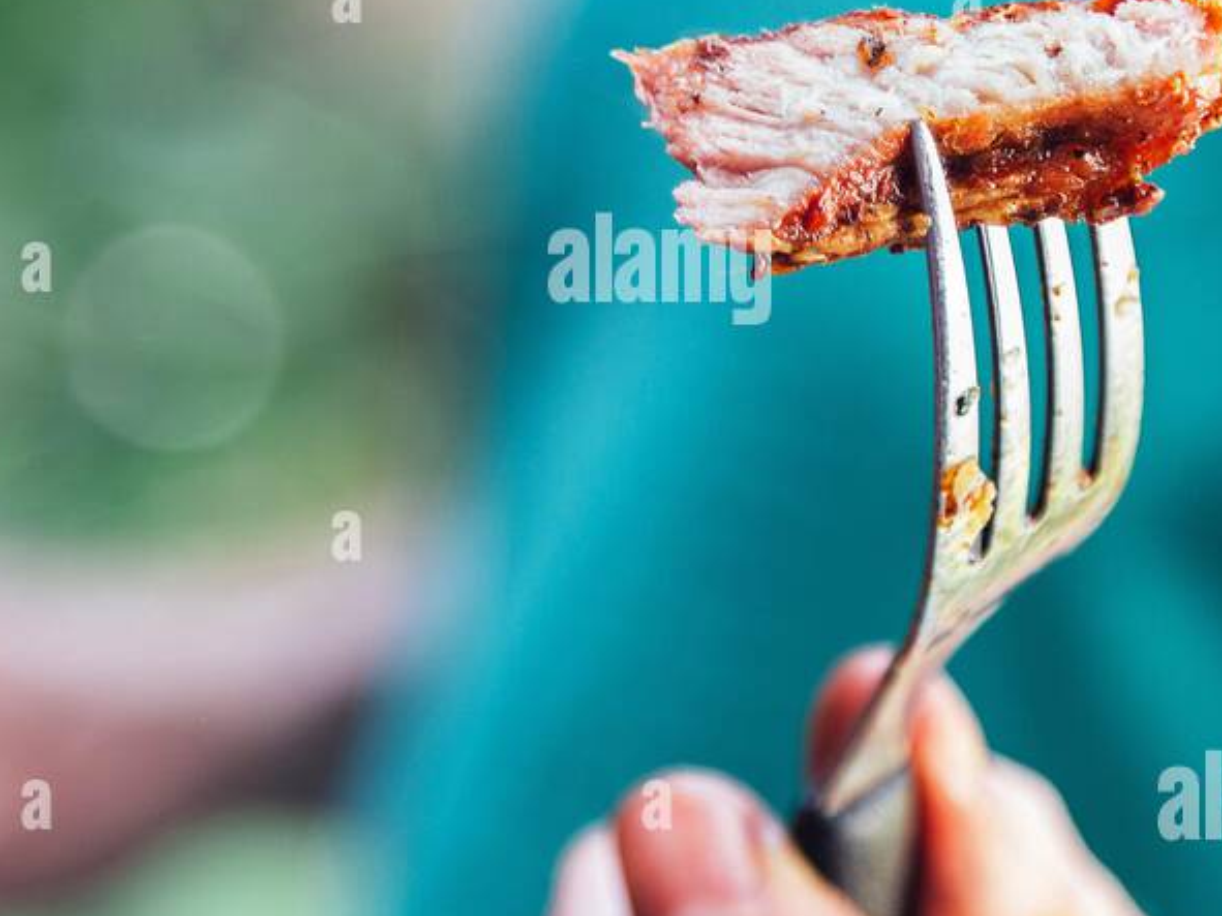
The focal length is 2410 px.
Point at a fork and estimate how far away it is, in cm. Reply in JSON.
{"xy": [985, 505], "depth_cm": 23.3}
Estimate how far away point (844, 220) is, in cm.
24.4
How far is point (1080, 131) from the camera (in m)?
0.245
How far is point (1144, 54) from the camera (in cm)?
24.3
